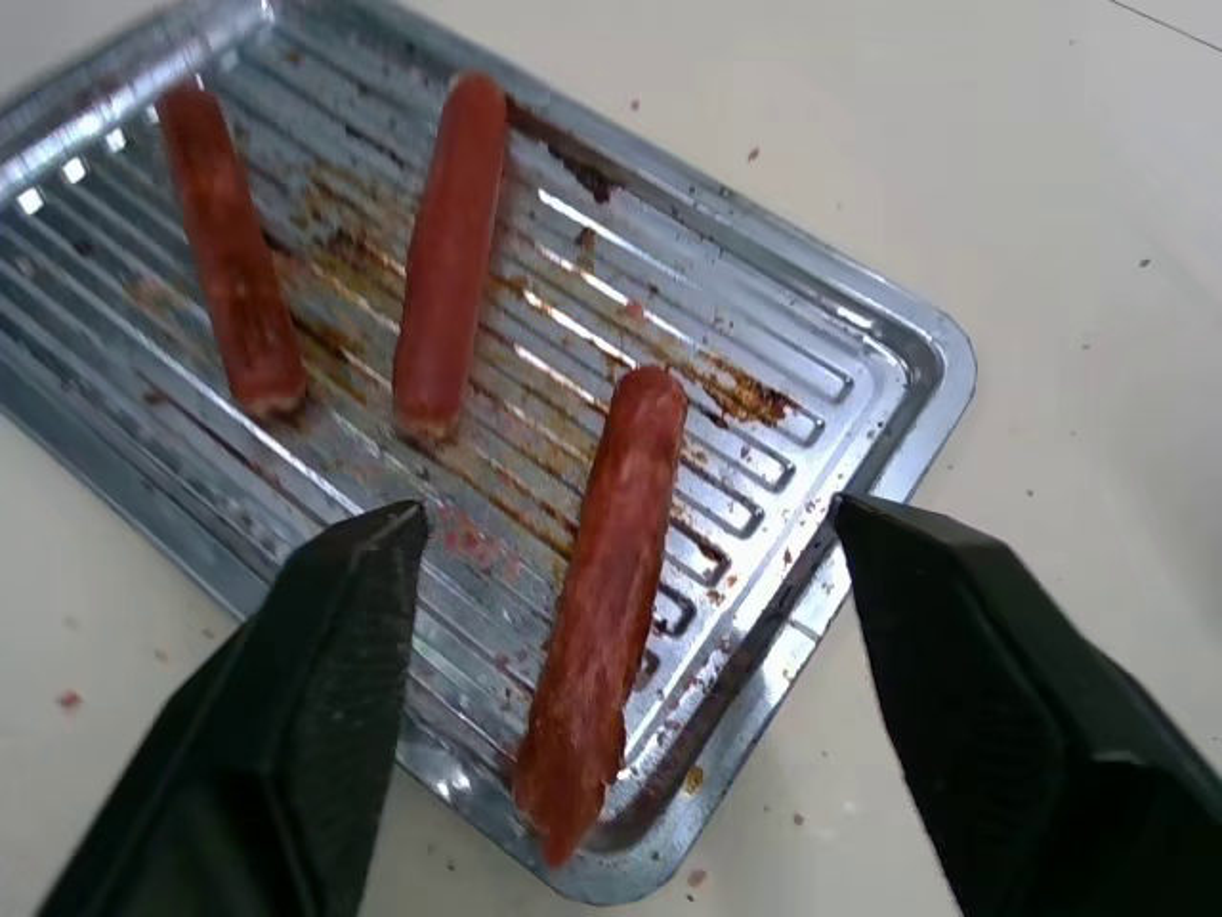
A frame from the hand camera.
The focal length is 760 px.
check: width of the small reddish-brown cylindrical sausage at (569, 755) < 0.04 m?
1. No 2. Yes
2
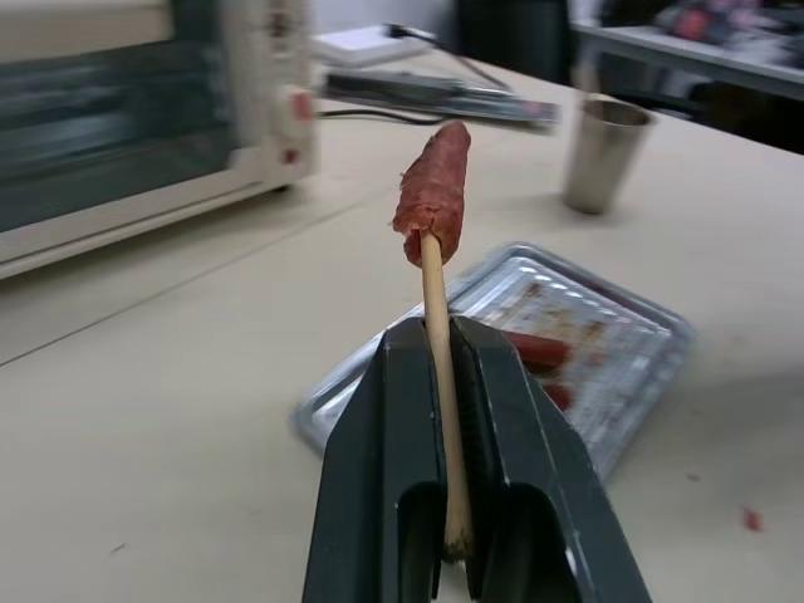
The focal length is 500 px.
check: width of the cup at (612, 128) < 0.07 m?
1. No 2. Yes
2
